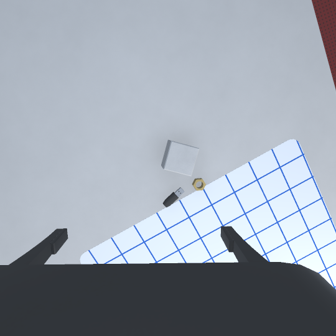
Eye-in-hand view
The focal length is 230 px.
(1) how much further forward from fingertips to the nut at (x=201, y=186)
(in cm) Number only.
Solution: 20.1
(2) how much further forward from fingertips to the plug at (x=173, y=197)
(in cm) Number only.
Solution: 19.1
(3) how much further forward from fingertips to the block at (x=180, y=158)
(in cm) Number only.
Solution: 16.8
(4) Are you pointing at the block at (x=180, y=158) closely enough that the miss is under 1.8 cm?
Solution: No
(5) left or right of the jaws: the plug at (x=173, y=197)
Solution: right
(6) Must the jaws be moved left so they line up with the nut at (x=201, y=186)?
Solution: No
